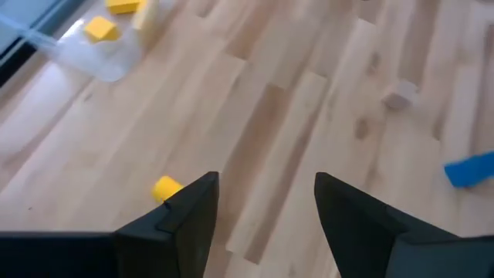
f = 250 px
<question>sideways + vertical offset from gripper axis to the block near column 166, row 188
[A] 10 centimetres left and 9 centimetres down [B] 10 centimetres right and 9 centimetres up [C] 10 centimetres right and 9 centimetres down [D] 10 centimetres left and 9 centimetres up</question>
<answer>A</answer>
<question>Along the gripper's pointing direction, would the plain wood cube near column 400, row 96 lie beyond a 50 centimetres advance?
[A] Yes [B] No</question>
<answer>B</answer>
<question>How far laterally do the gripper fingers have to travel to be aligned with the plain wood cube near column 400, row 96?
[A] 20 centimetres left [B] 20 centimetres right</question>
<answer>B</answer>
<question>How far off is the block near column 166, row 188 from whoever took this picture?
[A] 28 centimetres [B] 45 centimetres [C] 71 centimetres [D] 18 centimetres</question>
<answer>A</answer>
